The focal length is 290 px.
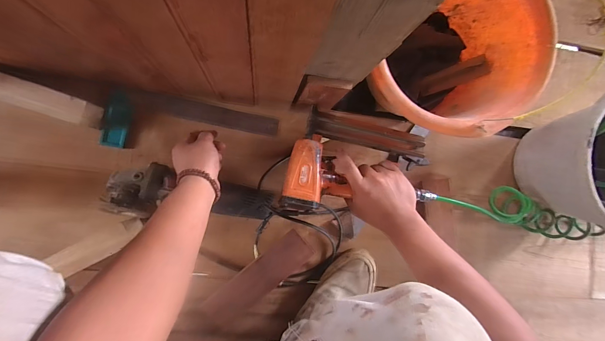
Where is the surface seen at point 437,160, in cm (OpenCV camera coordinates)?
(29.6, -2.3, 63.9)

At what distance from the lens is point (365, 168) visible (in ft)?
1.57

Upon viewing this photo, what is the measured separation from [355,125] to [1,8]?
1.486 feet

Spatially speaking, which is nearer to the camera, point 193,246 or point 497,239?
point 193,246

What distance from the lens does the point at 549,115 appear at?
689 mm

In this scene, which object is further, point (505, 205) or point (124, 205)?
point (505, 205)

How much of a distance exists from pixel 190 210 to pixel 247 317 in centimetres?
30.3

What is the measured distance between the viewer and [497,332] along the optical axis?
338 millimetres

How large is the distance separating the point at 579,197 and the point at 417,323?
0.50 m

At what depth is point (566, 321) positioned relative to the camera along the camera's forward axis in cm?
64.4

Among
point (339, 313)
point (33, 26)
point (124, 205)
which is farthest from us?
point (124, 205)

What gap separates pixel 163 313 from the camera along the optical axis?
0.918ft

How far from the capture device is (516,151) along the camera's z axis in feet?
2.15

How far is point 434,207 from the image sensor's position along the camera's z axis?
2.009ft

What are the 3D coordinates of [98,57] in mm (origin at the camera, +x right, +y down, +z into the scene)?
(-276, -153, 400)

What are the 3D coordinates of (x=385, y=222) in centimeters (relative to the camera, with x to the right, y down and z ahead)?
(12.3, 7.7, 43.5)

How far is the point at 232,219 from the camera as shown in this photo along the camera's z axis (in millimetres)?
570

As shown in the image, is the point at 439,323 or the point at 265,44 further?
the point at 265,44

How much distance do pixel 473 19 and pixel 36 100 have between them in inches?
29.36

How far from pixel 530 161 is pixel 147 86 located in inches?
29.18

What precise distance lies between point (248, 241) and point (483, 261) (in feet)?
1.69

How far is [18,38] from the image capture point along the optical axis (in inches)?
14.43

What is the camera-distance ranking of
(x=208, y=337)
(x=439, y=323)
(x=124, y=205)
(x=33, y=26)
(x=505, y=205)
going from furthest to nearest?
(x=505, y=205)
(x=208, y=337)
(x=124, y=205)
(x=33, y=26)
(x=439, y=323)
